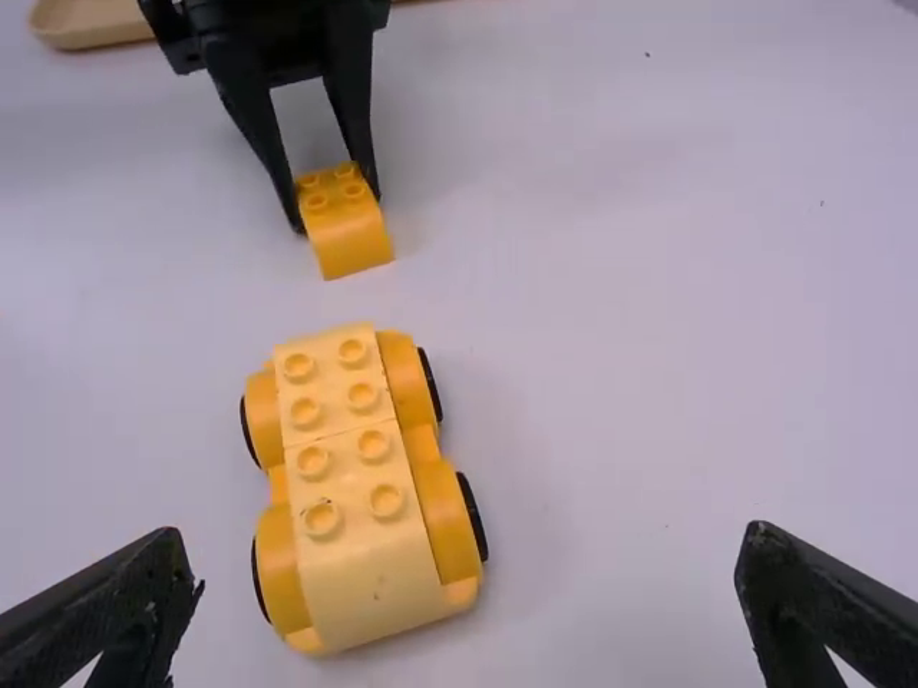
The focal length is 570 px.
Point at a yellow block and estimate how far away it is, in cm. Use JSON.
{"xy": [339, 208], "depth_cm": 23.8}
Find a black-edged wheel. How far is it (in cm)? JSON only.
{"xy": [461, 476], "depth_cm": 16.1}
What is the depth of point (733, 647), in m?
0.152
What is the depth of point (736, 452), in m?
0.186
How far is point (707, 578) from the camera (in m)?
0.163
